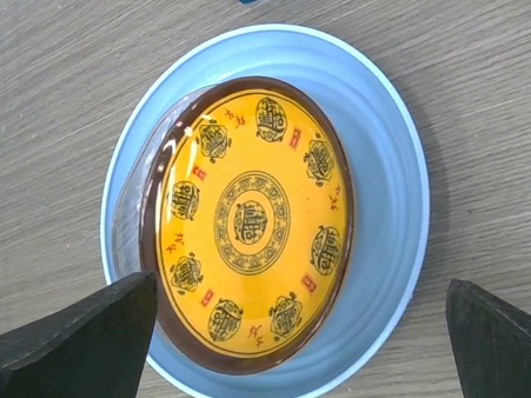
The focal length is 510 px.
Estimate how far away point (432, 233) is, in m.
0.246
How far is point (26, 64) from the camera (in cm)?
40.0
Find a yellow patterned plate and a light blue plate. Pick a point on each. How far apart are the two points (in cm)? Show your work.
Yellow patterned plate: at (247, 207), depth ≈ 27.2 cm
Light blue plate: at (289, 53), depth ≈ 26.2 cm
Offset in the image plane ≈ 8.2 cm
Depth offset = 27.2 - 26.2 = 1.0 cm
Total distance = √(offset in the image plane² + depth offset²) = √(8.2² + 1.0²) = 8.3 cm
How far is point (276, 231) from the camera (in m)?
0.258
